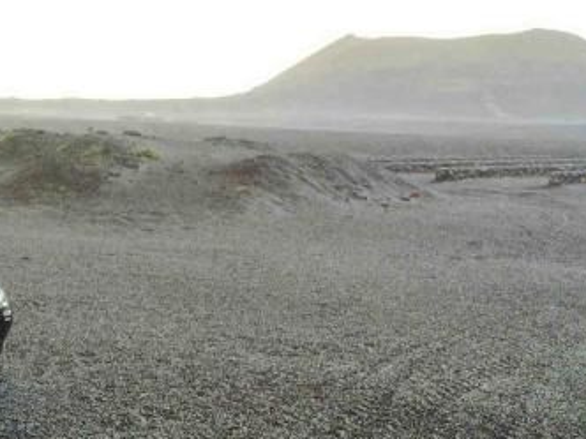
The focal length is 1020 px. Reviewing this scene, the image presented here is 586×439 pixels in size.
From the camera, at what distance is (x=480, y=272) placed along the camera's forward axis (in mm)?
18402

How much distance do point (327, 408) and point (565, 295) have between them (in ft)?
26.0

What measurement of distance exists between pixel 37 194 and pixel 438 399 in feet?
68.1

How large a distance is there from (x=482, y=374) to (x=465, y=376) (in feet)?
0.72

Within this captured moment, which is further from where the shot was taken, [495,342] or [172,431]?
[495,342]

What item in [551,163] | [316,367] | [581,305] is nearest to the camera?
[316,367]

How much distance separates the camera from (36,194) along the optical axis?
2825cm

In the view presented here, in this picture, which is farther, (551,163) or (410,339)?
(551,163)

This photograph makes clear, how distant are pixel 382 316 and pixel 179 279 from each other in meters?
4.07

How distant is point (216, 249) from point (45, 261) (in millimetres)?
4122

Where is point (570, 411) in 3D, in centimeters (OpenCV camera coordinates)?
(251, 174, 911)

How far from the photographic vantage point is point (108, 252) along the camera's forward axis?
63.3 feet

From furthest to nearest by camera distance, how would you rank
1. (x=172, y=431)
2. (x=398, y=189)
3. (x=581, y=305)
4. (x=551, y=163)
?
(x=551, y=163)
(x=398, y=189)
(x=581, y=305)
(x=172, y=431)

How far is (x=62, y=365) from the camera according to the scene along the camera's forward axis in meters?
10.1

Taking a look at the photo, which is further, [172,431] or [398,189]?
[398,189]

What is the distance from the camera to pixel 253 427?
27.4ft

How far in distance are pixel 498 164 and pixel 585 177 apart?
346 inches

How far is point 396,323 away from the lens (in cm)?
1306

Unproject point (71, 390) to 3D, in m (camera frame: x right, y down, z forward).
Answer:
(-2.00, 1.54, 9.25)

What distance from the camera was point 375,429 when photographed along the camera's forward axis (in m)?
8.40

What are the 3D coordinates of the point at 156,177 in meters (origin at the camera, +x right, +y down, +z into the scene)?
(-4.16, -1.29, 31.16)

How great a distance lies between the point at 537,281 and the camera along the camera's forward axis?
17.3 meters

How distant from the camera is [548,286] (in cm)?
1669
